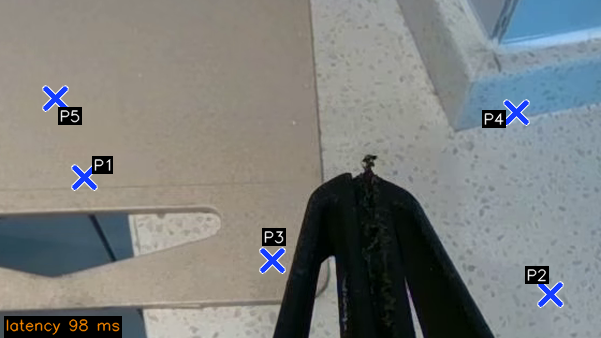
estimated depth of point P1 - 34 centimeters
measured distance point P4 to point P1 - 22 centimeters
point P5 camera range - 36 centimeters
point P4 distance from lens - 36 centimeters
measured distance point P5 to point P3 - 14 centimeters
